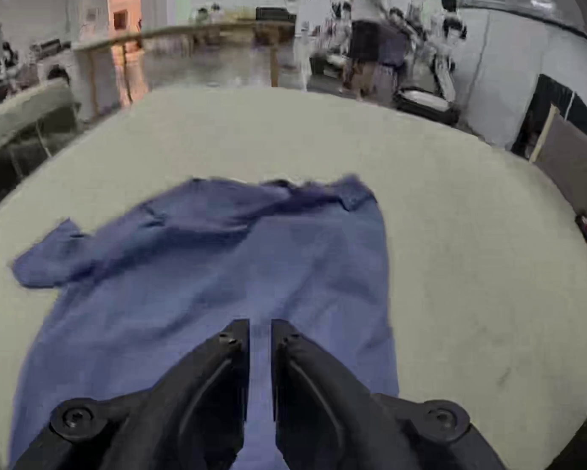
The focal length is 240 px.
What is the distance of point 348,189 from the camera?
351 millimetres

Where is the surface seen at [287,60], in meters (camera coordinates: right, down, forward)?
(-0.014, -3.014, 3.477)

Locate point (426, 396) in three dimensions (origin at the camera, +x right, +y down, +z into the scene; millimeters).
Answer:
(139, 164, 190)

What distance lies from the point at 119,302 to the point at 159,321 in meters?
0.056

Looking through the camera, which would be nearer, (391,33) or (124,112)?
(124,112)

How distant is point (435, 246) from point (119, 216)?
46.8 cm

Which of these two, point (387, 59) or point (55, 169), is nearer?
point (55, 169)

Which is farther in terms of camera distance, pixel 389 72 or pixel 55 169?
pixel 389 72

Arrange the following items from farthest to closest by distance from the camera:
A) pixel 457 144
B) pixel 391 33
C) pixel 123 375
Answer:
1. pixel 391 33
2. pixel 457 144
3. pixel 123 375

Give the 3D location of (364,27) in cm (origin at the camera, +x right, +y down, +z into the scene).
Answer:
(86.2, -218.3, 189.2)

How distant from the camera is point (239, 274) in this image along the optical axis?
0.250m

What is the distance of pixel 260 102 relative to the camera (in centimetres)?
64.3

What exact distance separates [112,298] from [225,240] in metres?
0.148

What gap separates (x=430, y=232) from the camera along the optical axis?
1.143 ft

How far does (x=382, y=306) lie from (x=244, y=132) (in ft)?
1.443

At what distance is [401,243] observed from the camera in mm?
324

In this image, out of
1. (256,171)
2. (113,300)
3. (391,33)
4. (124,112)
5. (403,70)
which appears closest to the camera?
(113,300)

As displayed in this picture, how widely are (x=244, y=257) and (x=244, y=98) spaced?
24.14 inches

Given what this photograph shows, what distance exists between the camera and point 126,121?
51.4cm

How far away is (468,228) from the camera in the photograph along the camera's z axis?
0.370 m

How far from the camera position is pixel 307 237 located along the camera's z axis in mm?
296

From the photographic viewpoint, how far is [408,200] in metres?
0.394

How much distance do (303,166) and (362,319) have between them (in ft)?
0.934
